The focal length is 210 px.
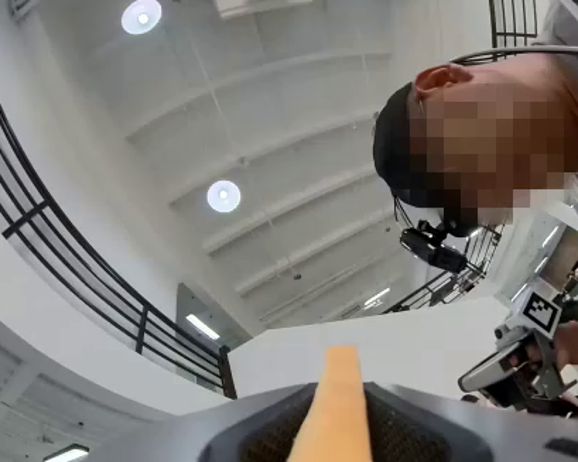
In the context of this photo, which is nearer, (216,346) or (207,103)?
(207,103)

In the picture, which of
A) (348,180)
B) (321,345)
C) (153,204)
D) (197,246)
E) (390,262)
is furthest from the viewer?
(390,262)

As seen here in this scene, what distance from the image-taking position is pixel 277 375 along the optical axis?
248.2 centimetres

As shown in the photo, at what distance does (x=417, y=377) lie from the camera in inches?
69.31

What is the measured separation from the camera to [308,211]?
5442 mm

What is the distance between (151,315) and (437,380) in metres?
3.495

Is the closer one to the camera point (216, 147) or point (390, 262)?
point (216, 147)

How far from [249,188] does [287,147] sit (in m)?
1.196

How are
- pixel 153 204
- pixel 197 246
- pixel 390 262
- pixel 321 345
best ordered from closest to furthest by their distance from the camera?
pixel 321 345, pixel 153 204, pixel 197 246, pixel 390 262

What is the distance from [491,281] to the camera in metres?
3.481

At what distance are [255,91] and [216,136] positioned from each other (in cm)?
109.7

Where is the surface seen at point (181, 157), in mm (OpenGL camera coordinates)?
(-2065, 1450, -4080)

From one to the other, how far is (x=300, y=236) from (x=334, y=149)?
2329mm

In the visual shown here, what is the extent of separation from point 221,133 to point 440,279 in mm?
6133

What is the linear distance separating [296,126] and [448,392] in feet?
17.103

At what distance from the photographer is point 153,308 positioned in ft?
7.572

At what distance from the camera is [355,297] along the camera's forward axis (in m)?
7.322

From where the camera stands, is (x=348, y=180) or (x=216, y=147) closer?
(x=216, y=147)

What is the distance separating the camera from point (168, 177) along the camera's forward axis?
4.138 meters

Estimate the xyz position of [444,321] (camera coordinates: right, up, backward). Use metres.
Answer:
(2.041, -1.133, -2.150)

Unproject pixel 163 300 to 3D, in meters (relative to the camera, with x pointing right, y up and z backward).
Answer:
(-1.869, -0.915, -2.880)

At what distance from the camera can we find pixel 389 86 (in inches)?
178.22

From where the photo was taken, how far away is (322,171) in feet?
16.940
